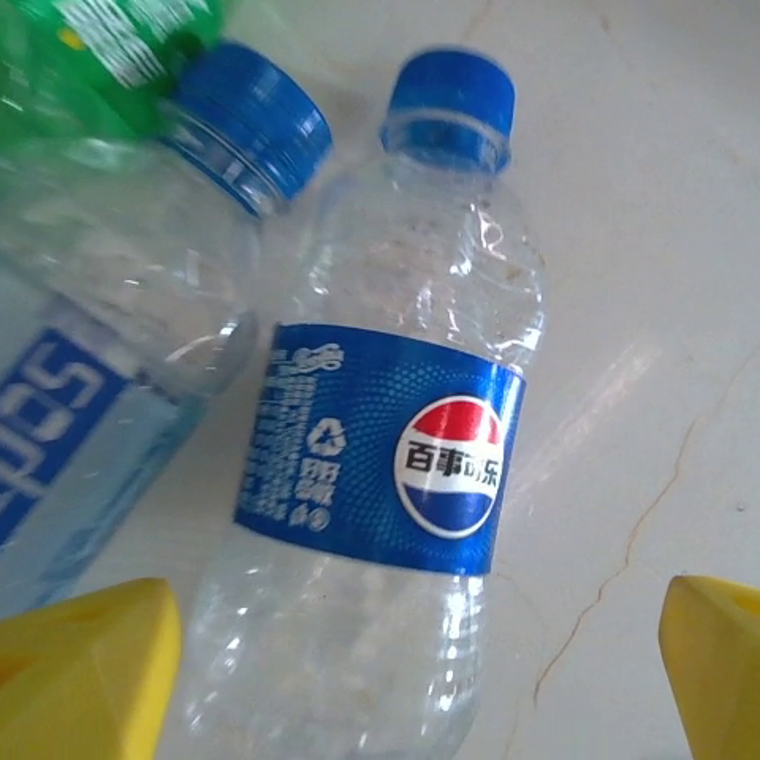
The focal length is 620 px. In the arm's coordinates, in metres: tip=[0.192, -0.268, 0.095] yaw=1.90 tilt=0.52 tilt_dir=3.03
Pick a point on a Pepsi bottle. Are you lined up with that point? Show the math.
Pepsi bottle: at (377, 475)
Going straight down, the gripper lands at: (396, 577)
Gap right in the picture ≈ -0.002 m
Gap up in the picture ≈ 0.019 m
Picture right, in the arm's axes = (cos(yaw), sin(yaw)) = (cos(1.90), sin(1.90)) = (-0.323, 0.946)
Picture up, in the arm's axes = (-sin(yaw), cos(yaw)) = (-0.946, -0.323)
Move = gap right · picture right + gap up · picture up = -0.002 · (-0.323, 0.946) + 0.019 · (-0.946, -0.323) = (-0.017, -0.008) m
New position = tip + move = (0.192, -0.268) + (-0.017, -0.008) = (0.175, -0.276) m
Length of the move = √((-0.017)² + (-0.008)²) = 0.019 m
Lined up (within 0.02 m)? 0.019 < 0.02, so yes
